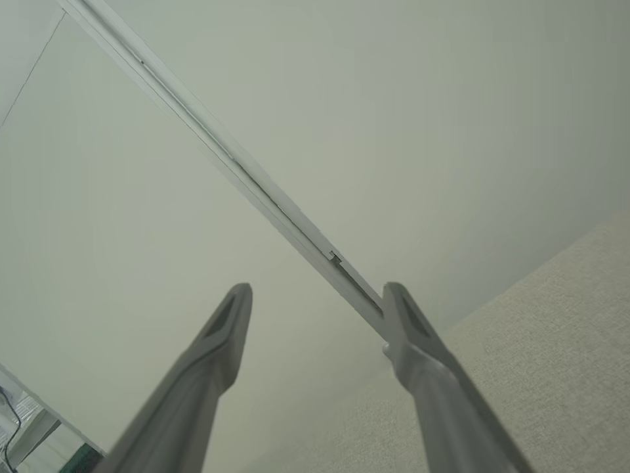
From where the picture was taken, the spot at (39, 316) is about 88.0 centimeters away.
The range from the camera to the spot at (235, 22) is 63.6 centimeters.
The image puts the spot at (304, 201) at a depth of 70.6 centimeters.
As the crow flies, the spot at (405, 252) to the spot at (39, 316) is 101.2 centimeters.
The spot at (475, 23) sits 58.2 centimeters from the camera.
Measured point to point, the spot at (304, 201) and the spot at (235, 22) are 36.0 centimeters apart.
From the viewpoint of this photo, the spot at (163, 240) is 77.1 centimeters away.
